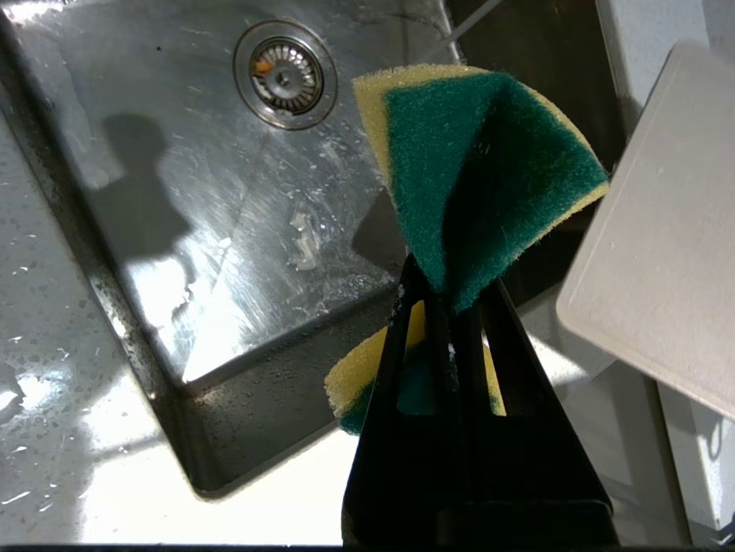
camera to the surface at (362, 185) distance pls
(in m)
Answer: 0.594 m
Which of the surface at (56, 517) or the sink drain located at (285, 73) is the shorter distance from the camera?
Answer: The surface at (56, 517)
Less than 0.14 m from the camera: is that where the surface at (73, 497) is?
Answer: No
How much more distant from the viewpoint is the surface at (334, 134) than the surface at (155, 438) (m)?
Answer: 0.281 m
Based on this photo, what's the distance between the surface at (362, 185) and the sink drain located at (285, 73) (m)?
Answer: 0.148 m
